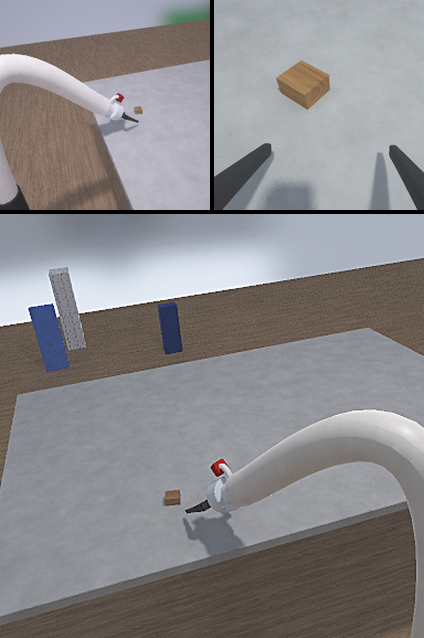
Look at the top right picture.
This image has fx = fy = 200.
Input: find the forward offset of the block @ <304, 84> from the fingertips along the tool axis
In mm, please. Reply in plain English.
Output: Depth-wise, along the approach, the block @ <304, 84> lies in front of the fingers by 55 millimetres.
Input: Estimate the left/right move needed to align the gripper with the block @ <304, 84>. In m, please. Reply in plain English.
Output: The horizontal offset in the image from the tool tip to the block @ <304, 84> is 0.029 metres left.
